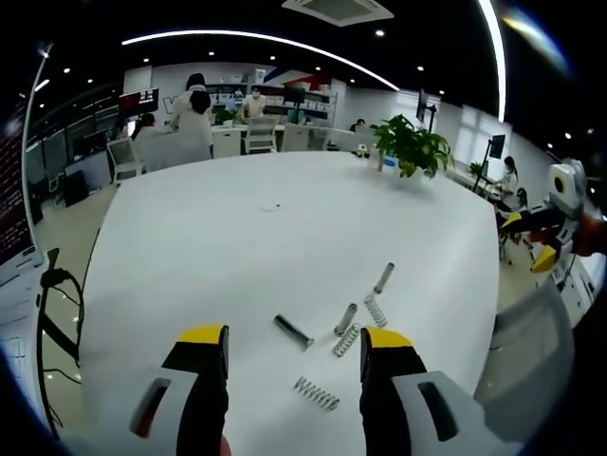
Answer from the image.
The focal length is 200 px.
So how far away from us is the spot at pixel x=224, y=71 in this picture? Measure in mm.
3805mm.
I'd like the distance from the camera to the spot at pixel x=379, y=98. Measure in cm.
518cm.
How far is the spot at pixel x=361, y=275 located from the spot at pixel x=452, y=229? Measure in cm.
49cm.
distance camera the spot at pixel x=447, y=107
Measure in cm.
358cm.
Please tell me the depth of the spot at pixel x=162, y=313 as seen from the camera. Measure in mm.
222mm.
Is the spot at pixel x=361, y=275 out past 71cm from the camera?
No.
